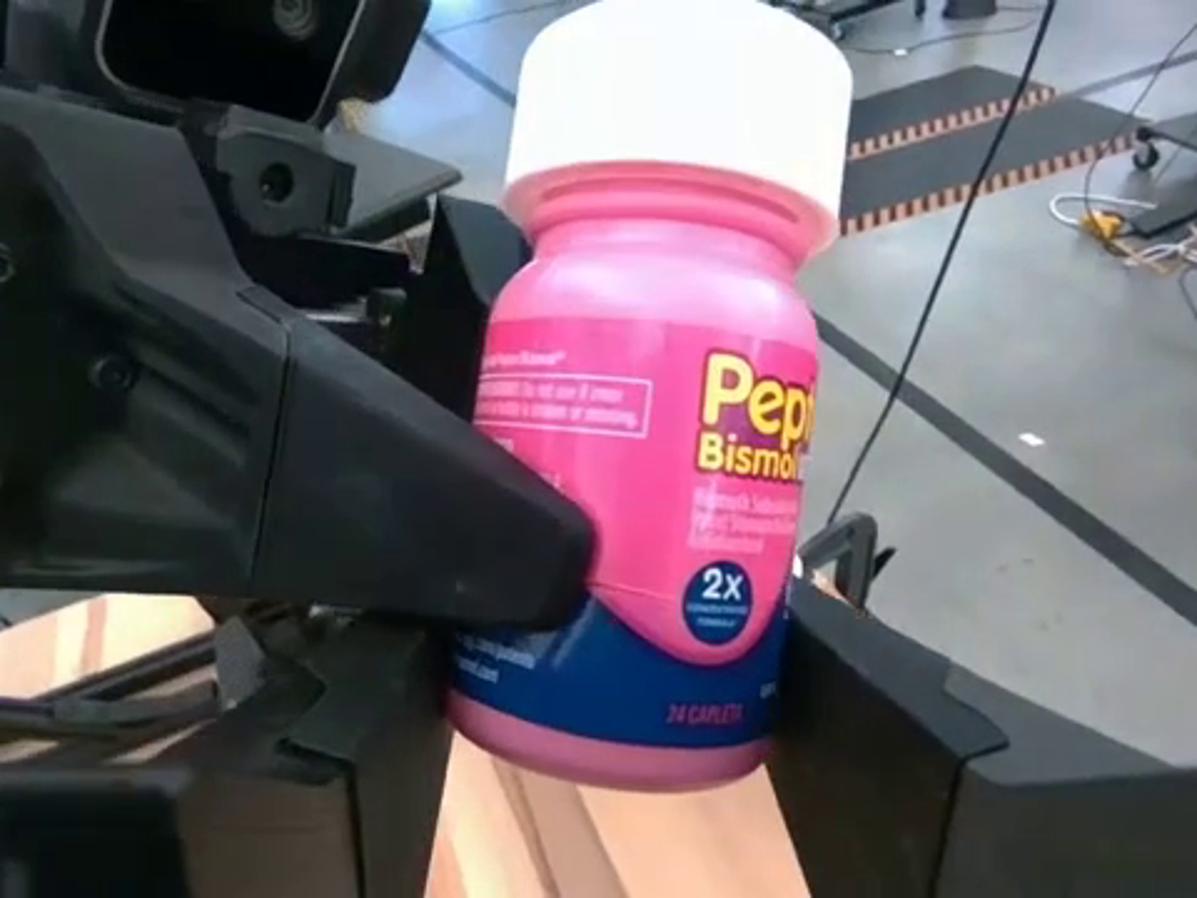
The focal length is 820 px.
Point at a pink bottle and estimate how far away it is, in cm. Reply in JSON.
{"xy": [677, 145], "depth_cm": 8.0}
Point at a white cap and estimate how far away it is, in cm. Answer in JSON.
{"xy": [694, 83], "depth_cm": 8.1}
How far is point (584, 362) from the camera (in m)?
0.081
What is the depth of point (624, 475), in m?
0.080
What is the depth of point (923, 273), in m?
2.507
